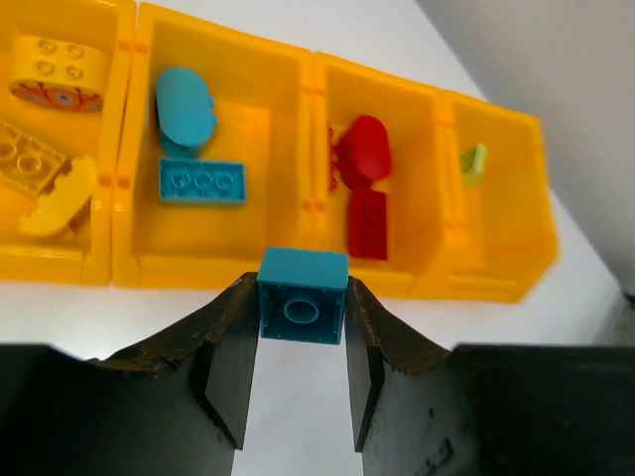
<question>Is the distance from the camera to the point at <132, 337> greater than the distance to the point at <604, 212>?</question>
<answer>no</answer>
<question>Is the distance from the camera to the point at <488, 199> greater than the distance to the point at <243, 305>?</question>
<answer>yes</answer>
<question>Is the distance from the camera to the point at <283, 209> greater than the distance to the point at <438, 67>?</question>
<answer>no</answer>
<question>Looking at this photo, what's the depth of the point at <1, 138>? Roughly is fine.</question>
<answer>10 inches</answer>
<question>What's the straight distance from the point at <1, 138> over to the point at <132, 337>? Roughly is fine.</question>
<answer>6 inches</answer>
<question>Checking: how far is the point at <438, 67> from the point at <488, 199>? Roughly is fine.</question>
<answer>6 inches</answer>
